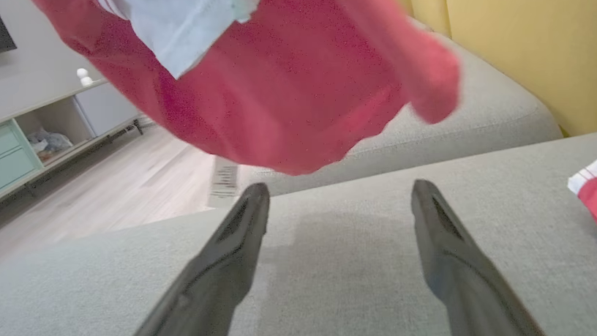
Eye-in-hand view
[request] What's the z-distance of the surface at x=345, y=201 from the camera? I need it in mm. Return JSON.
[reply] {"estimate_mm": 382}
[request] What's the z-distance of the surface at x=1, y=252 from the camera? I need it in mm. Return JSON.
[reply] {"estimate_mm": 1705}
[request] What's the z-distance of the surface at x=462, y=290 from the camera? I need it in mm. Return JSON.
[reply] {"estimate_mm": 71}
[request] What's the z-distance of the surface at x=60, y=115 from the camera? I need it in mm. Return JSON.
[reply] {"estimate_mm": 2656}
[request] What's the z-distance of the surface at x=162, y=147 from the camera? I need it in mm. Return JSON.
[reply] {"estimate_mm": 2528}
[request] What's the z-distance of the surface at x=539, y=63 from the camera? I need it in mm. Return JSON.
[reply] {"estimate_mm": 636}
